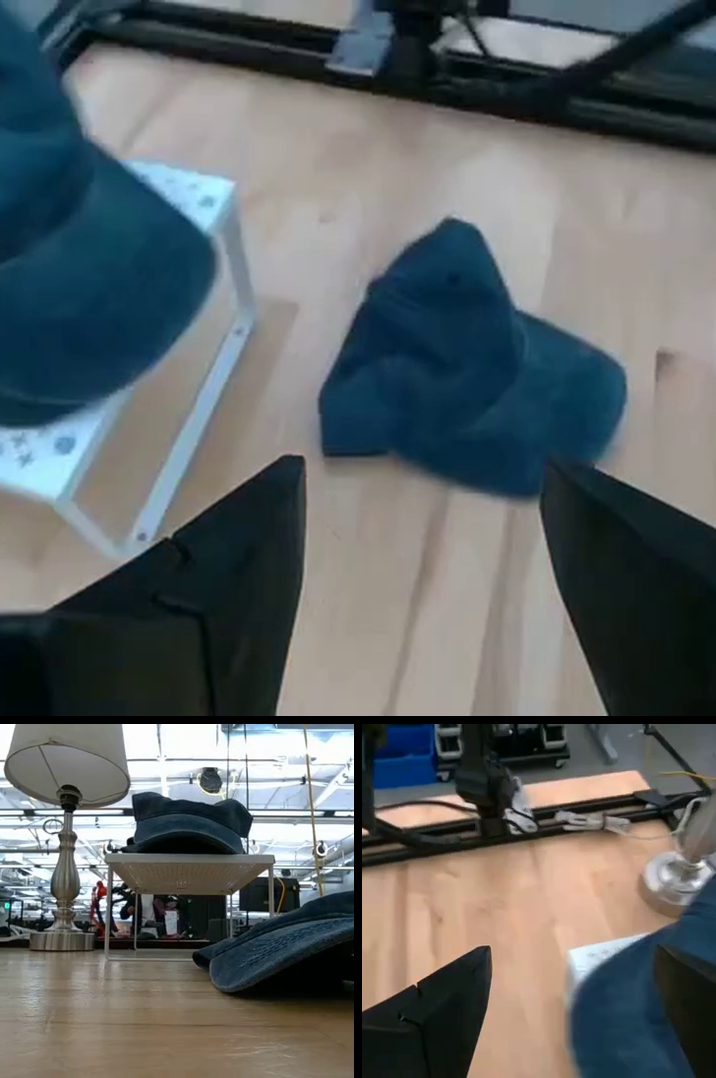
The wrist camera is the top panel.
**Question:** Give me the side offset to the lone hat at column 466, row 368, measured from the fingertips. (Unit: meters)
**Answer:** I'd say 0.060 meters right.

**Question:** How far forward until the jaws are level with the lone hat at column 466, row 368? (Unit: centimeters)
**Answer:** 31.3 centimeters forward.

